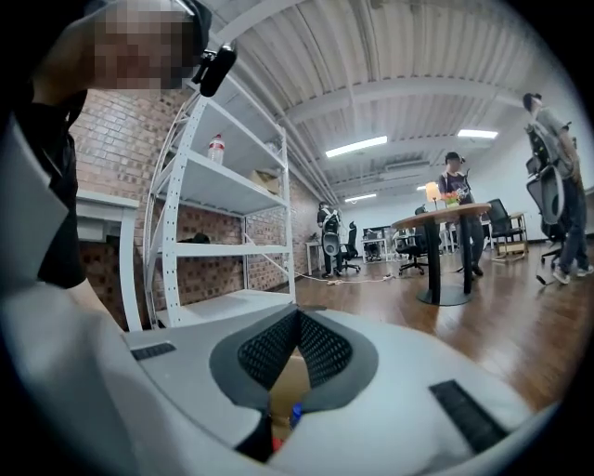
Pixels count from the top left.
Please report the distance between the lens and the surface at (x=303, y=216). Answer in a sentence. It's 10.9 ft away.
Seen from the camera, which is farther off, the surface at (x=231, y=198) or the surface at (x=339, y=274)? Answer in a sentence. The more distant is the surface at (x=339, y=274).
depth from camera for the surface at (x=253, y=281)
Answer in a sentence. The camera is 5.3 ft from the surface at (x=253, y=281).
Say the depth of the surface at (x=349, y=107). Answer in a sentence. The surface at (x=349, y=107) sits about 6.3 ft away.
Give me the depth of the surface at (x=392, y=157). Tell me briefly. 10.4 ft.
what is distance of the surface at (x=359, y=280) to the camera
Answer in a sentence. That's 6.9 ft.
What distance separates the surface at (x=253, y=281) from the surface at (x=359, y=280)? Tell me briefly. Looks like 5.3 ft.
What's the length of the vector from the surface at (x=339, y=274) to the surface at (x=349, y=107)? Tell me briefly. approx 10.3 ft
